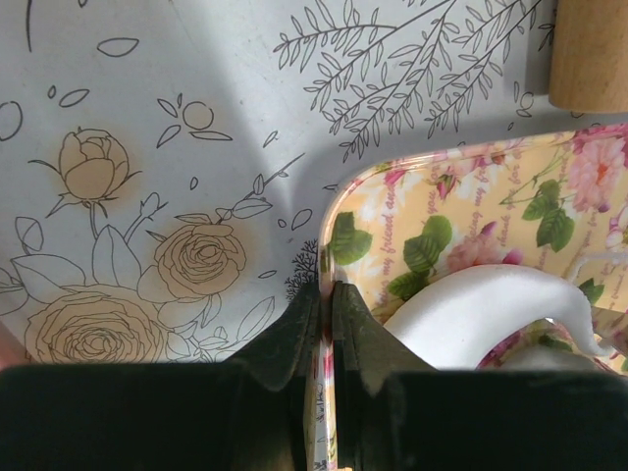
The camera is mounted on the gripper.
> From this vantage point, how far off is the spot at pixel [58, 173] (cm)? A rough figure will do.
Maybe 11 centimetres.
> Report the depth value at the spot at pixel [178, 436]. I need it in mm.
Roughly 30 millimetres.
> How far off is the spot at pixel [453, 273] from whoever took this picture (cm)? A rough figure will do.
Close to 16 centimetres.
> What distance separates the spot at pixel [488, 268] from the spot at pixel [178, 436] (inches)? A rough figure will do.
It comes to 6 inches.
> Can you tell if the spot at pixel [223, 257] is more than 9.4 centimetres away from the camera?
Yes
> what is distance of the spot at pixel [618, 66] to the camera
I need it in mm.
About 116 millimetres.
